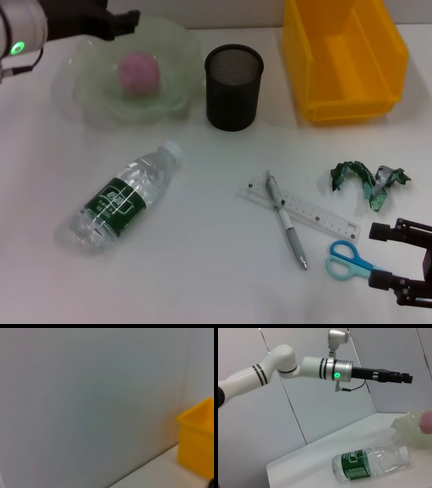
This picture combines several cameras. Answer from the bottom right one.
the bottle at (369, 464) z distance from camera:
46.7 cm
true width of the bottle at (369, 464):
6.4 cm
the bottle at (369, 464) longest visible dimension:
18.3 cm
